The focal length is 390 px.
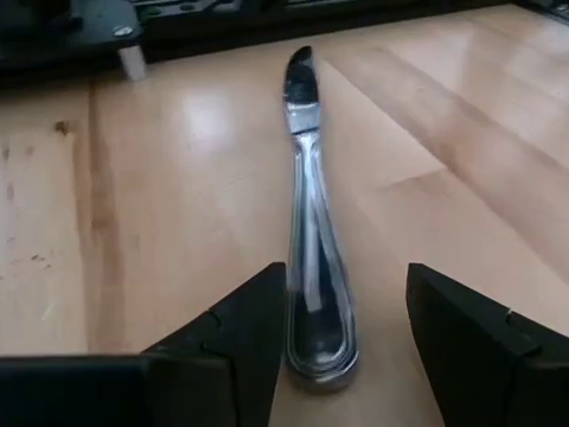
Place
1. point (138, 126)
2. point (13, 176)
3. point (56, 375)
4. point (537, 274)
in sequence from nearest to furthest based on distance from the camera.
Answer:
point (56, 375)
point (537, 274)
point (13, 176)
point (138, 126)

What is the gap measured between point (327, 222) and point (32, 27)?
191 millimetres

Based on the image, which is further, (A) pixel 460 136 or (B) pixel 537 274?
(A) pixel 460 136

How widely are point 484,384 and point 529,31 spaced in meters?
0.291

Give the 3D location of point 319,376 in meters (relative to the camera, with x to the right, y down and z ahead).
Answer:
(0.009, 0.042, 0.098)

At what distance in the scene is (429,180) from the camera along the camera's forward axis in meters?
0.154

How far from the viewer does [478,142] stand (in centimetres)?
17.1

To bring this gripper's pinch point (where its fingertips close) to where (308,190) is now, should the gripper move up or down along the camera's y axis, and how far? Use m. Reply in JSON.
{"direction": "up", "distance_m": 0.029}

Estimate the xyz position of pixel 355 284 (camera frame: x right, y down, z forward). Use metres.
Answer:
(0.023, 0.023, 0.121)

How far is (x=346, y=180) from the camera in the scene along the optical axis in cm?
15.6

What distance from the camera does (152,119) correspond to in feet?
0.628

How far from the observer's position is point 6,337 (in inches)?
4.39

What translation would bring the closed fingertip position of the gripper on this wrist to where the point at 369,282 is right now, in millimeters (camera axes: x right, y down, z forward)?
(9, 2, 13)

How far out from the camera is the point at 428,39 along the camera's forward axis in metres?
0.254

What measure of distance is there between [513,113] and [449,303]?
0.510ft

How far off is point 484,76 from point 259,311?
20.8 centimetres

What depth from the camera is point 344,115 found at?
190 mm

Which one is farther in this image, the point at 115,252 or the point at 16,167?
the point at 16,167

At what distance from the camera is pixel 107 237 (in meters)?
0.138

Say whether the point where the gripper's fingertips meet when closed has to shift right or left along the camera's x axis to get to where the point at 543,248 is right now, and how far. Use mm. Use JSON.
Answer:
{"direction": "right", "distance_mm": 72}

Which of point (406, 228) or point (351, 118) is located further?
point (351, 118)

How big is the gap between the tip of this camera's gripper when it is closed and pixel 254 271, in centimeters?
3.3

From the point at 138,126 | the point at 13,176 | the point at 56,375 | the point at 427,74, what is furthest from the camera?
the point at 427,74

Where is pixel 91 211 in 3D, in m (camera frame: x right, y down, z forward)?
(-0.071, -0.001, 0.147)

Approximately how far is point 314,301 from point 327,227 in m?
0.030

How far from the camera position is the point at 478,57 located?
233mm

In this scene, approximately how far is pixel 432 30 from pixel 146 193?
9.04 inches
